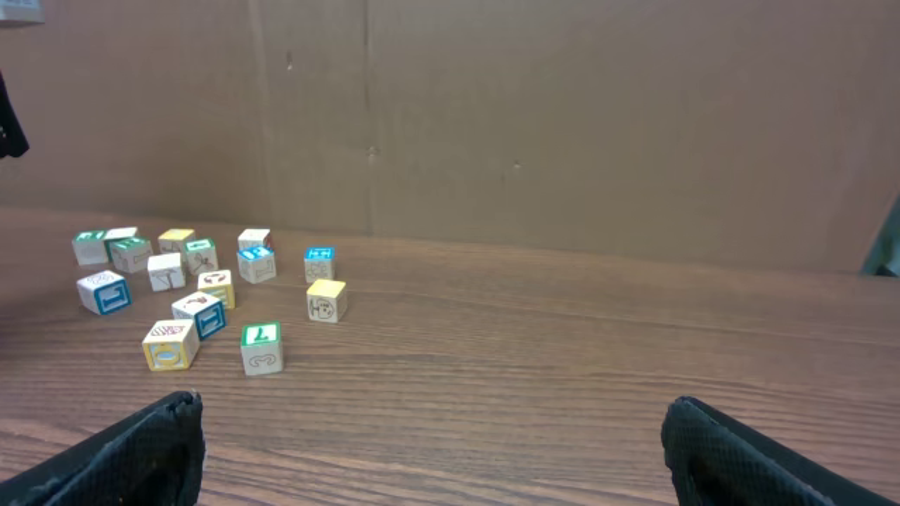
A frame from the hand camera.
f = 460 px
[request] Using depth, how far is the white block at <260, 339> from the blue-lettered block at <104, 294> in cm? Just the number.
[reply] 19.4
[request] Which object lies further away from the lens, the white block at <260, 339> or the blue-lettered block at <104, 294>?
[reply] blue-lettered block
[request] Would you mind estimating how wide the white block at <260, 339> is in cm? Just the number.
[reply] 3.2
